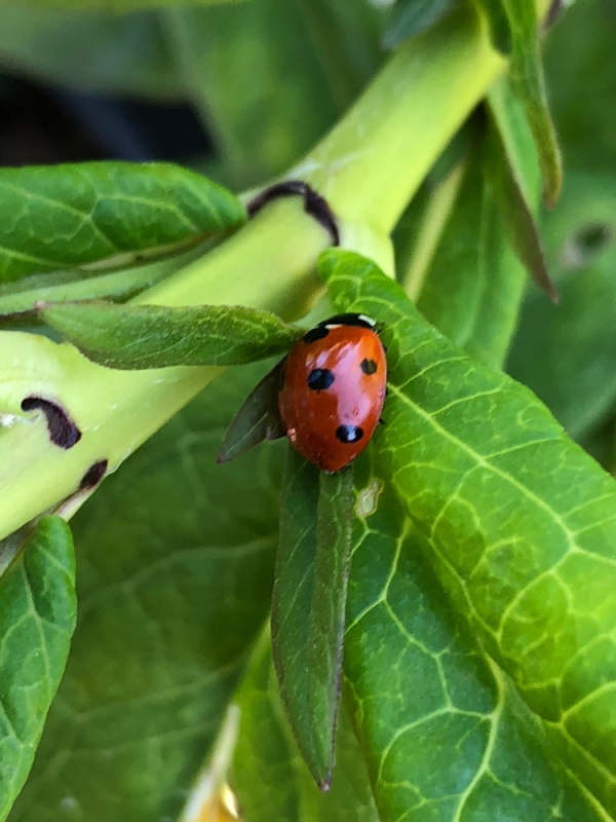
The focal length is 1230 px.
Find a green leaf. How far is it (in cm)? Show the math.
Location: (312, 606)
Edges: (312, 468), (315, 779)
Span in the image = √((315 - 312)² + (779 - 468)²) = 311 px
Actual span ≈ 1.3 cm
Distance from the camera = focal length × actual span / span in the image = 1230 × 1.3 / 311 = 5.1 cm
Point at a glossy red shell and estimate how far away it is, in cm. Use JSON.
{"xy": [334, 395], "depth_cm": 6.0}
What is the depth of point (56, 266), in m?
0.059
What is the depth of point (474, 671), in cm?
5.3
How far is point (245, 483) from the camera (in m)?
0.076
